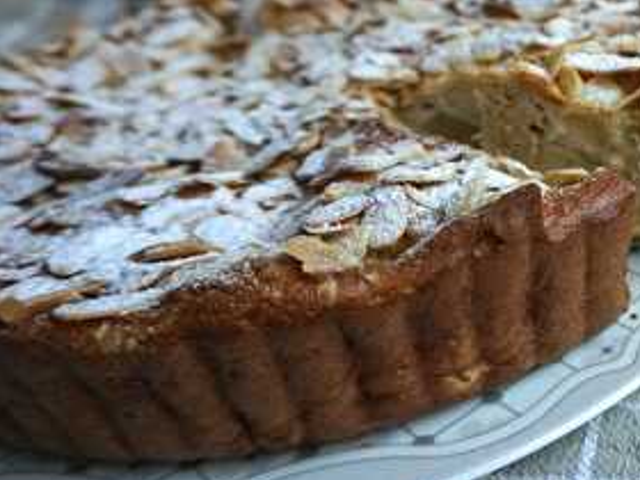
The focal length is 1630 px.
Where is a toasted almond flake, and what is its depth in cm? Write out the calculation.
Pixel: (108, 305)
Endpoints: (53, 316), (163, 296)
Apparent span = √((163 − 53)² + (316 − 296)²) = 112 px
True span ≈ 1.9 cm
Depth = focal length × true span ÷ apparent span = 1630 × 1.9 ÷ 112 = 27.7 cm
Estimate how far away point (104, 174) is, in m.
0.32
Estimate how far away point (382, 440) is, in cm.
28.4
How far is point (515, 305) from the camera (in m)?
0.29
